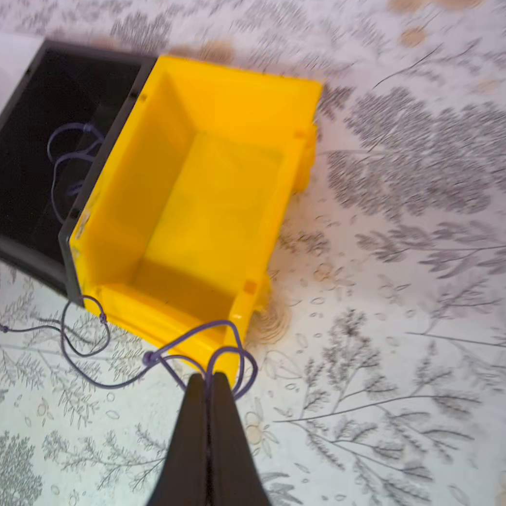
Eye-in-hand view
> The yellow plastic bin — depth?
Around 291 mm
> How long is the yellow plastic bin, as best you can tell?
Around 181 mm
